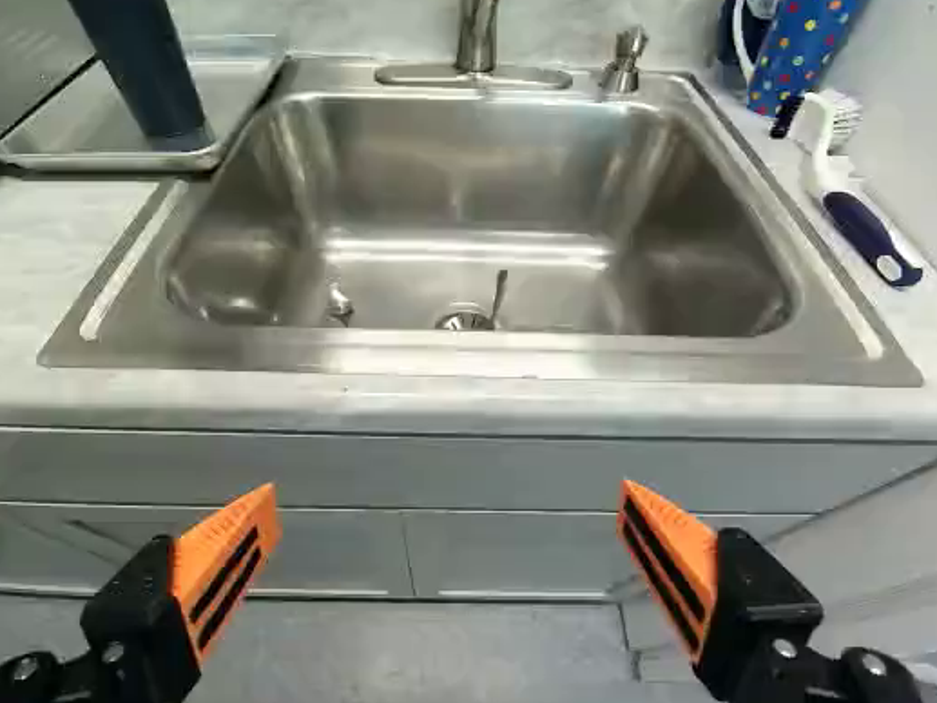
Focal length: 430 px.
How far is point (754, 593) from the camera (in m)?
0.110
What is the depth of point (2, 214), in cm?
39.6
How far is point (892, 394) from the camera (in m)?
0.299
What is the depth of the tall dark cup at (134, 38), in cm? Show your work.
Real size ≈ 8.0 cm
Endpoints: (97, 57), (172, 20)
Size in the image = √((172 - 97)² + (57 - 20)²) = 84 px
Distance from the camera = focal length × real size / size in the image = 430 × 8.0 / 84 = 41.0 cm
